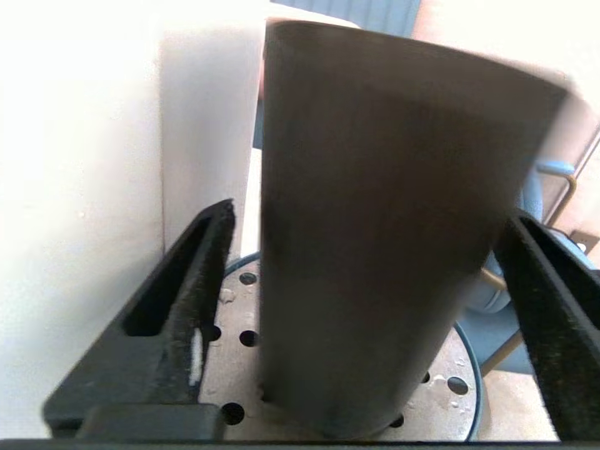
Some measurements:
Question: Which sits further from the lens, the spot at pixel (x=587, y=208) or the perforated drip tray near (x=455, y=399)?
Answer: For the perforated drip tray near (x=455, y=399) versus the spot at pixel (x=587, y=208), the deeper object is the spot at pixel (x=587, y=208).

